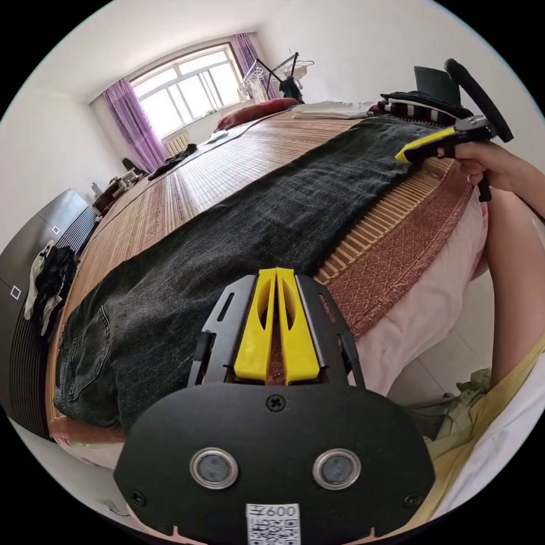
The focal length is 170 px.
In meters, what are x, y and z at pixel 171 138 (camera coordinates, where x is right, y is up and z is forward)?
(-3.008, 3.958, 3.707)

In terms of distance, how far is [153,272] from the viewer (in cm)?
35.7

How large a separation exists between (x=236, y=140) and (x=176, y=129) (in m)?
4.805

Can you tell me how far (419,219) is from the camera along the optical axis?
0.243 m

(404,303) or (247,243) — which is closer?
(404,303)

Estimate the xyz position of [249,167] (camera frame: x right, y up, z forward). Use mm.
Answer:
(-90, 408, 606)

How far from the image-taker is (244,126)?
4.285ft

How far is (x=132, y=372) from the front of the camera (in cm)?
21.6

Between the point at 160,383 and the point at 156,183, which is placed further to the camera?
the point at 156,183

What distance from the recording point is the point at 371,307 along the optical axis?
0.668ft

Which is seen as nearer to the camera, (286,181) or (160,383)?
(160,383)

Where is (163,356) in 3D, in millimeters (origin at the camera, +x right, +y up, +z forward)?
(-175, -135, 228)

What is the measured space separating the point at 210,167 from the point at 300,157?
595 millimetres

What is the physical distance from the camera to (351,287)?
226mm

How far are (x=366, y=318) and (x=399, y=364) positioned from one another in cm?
8.4

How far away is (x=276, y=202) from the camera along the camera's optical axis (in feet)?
1.210

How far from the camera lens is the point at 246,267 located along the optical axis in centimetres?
28.7

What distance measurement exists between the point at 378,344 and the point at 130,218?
1.271 meters

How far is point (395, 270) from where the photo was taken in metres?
0.215

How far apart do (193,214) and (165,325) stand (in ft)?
1.243

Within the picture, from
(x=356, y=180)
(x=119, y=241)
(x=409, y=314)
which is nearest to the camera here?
(x=409, y=314)

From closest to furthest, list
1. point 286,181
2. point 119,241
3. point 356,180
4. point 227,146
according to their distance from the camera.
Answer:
point 356,180
point 286,181
point 119,241
point 227,146

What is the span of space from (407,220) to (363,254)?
4.84 inches
